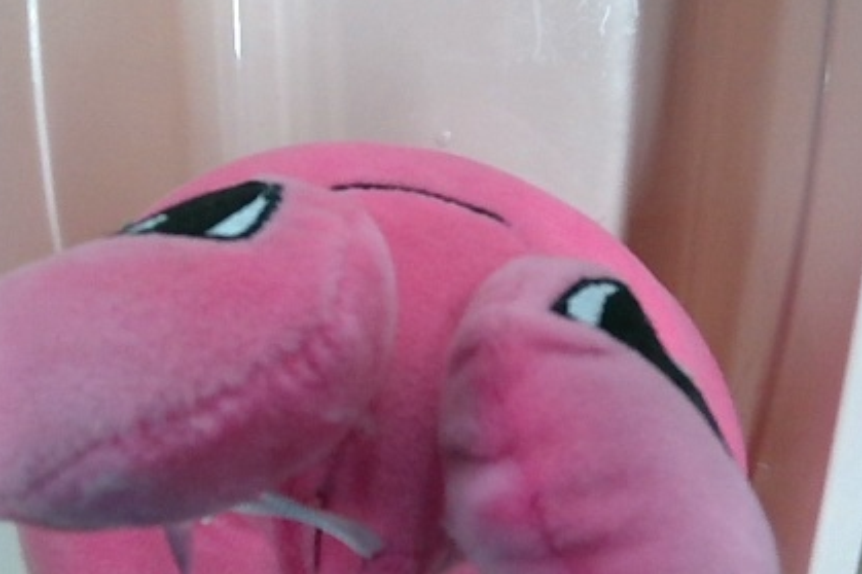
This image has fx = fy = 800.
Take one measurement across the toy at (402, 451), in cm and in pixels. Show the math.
Physical span ~ 14.6 cm
Opposite edges: (26, 559), (713, 362)
Span in pixels = sqrt((713 - 26)**2 + (559 - 362)**2) = 715 px
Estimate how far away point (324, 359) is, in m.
0.116
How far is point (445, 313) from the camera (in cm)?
13.3
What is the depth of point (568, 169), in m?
0.306
